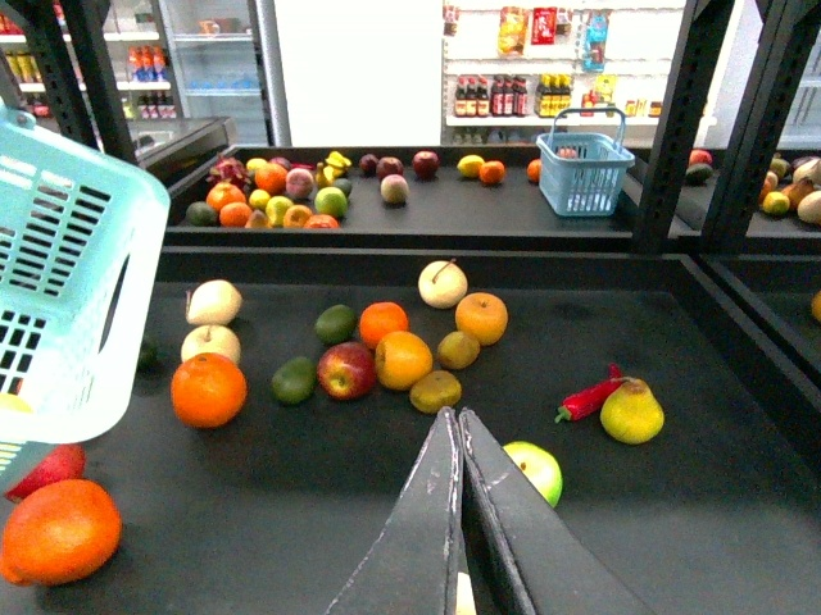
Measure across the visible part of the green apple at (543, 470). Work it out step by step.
Real size ≈ 6.8 cm
Endpoints: (519, 441), (561, 492)
Size in the image = √((561 − 519)² + (492 − 441)²) = 66 px
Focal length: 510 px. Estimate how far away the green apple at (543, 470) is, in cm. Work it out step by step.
Depth = focal length × real size ÷ size in the image = 510 × 6.8 ÷ 66 = 52.5 cm
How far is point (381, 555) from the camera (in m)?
0.06
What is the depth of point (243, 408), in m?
0.72
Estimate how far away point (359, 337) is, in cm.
86.2
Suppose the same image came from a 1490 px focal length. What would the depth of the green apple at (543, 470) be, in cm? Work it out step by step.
Depth = focal length × real size ÷ size in the image = 1490 × 6.8 ÷ 66 = 153.5 cm
